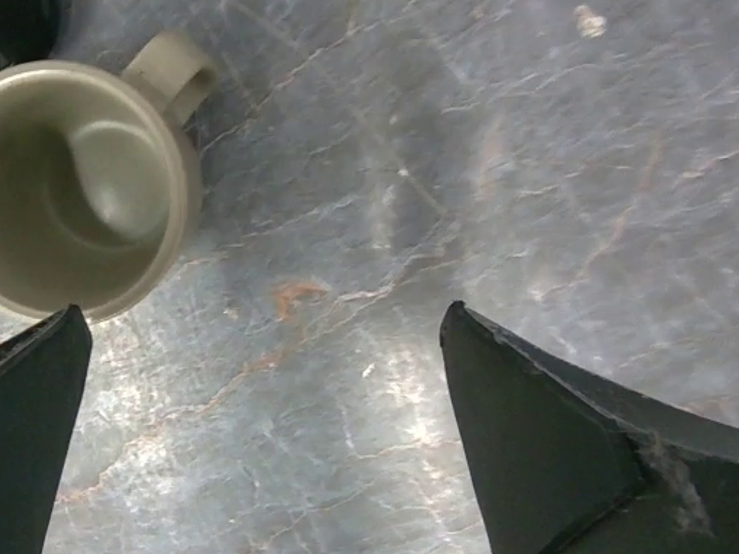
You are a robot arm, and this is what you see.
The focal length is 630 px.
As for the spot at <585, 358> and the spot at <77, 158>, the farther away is the spot at <585, 358>.
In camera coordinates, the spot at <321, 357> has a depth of 21 cm.
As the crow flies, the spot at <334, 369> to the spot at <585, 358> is 8 cm.
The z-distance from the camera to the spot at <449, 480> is 23 cm.
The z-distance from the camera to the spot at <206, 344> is 21 cm.
